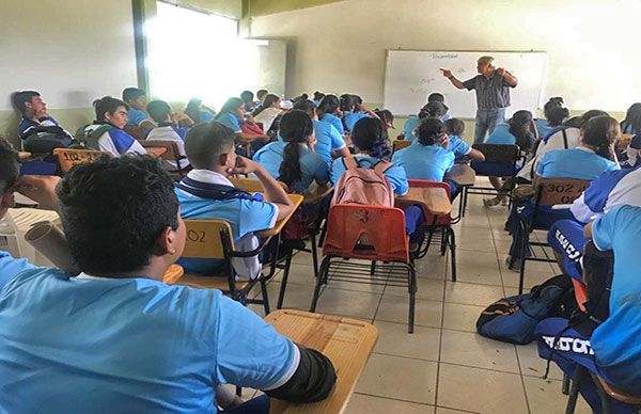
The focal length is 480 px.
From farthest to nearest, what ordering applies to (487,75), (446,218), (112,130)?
(487,75) → (112,130) → (446,218)

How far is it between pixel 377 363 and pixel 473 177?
177 centimetres

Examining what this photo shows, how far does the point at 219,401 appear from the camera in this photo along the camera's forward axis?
3.94 feet

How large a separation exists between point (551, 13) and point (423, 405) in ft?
25.8

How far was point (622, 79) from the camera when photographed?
25.9 ft

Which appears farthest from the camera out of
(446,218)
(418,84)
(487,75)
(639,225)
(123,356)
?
(418,84)

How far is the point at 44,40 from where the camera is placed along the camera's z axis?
199 inches

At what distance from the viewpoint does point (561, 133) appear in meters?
3.72

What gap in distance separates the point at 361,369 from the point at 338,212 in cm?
145

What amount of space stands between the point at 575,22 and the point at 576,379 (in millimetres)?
7892

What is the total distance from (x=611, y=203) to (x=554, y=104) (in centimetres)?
384

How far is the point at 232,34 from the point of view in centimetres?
915

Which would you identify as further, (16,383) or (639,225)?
(639,225)

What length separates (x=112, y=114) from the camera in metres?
3.87

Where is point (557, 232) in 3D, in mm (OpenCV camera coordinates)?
(1193, 127, 2436)

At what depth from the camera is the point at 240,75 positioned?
9.28 m

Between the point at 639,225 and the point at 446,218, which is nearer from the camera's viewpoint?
the point at 639,225

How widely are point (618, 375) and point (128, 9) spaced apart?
6645 mm

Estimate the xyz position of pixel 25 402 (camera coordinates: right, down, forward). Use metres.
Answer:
(-0.45, 0.30, 0.73)

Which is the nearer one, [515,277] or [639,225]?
[639,225]

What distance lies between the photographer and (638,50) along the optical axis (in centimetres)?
773

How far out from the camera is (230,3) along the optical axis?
8766mm

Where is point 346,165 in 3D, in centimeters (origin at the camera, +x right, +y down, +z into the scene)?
(15, -23, 268)
